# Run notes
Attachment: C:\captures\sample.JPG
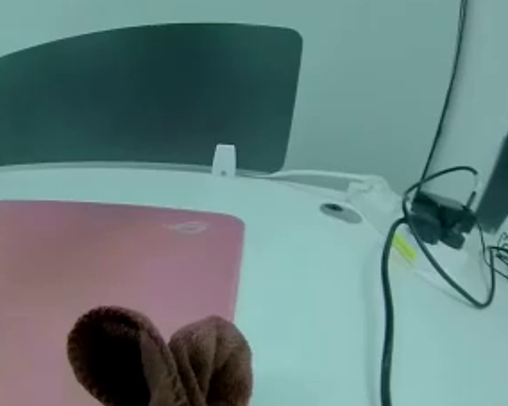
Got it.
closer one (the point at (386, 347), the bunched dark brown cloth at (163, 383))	bunched dark brown cloth at (163, 383)
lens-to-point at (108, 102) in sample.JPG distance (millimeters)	461
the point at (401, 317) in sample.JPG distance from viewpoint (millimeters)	236
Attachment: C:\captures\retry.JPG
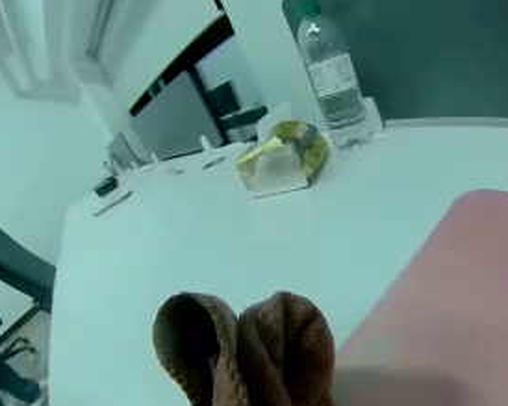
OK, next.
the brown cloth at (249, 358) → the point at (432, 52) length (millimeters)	427
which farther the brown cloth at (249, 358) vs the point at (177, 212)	point at (177, 212)
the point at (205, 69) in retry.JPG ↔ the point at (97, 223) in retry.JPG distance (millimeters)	1262
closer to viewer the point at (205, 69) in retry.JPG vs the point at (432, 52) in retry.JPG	point at (432, 52) in retry.JPG
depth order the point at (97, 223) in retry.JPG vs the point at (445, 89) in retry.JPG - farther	point at (97, 223) in retry.JPG
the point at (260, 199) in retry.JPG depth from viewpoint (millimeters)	394
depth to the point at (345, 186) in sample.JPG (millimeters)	521
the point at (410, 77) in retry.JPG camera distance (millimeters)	369
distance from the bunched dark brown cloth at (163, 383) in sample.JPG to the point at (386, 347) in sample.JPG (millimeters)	164
